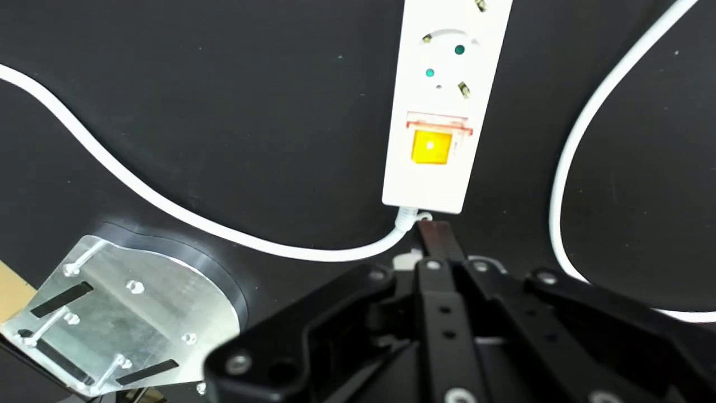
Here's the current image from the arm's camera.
<question>Given the spot at pixel (236,132) and the spot at pixel (18,216), return the one farther from the camera.</question>
<answer>spot at pixel (18,216)</answer>
<question>How far are the spot at pixel (205,261) and the spot at pixel (596,75) from each other? I need it in centimeters. Number only.</question>
<answer>31.6</answer>
<question>Between the spot at pixel (498,242) and the spot at pixel (18,216), what's the distance? I need it in centimeters. Number only.</question>
<answer>41.0</answer>
<question>Work out how far the spot at pixel (108,161) is from the camera's viewpoint. I need it in centimeters. Number only.</question>
<answer>30.2</answer>
<question>The spot at pixel (596,75) vs the spot at pixel (205,261): is the first one nearer the camera?</question>
<answer>yes</answer>
<question>Could you work out the distance between the spot at pixel (108,161) and the spot at pixel (236,132)? I need it in centimeters. Number only.</question>
<answer>10.2</answer>
